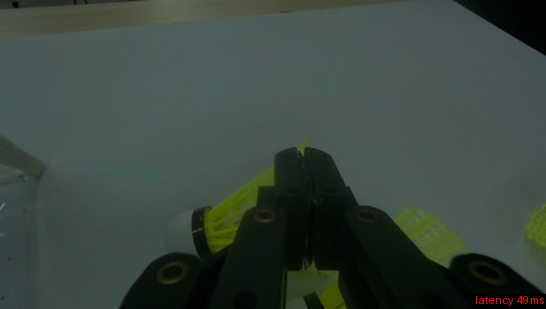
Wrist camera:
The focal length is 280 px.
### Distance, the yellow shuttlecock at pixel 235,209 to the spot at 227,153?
6.3 cm

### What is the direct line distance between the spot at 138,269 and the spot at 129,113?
11.2 cm

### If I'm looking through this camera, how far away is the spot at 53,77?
21.3 cm

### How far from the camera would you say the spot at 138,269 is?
13.7 cm

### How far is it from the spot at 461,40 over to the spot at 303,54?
21.1 cm

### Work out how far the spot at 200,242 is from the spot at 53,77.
19.5 cm

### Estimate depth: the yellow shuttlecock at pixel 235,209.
13.2 cm

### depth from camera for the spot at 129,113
19.9 cm

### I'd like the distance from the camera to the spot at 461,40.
33.5 cm

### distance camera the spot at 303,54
27.4 cm

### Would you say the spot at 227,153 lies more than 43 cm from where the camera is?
nope

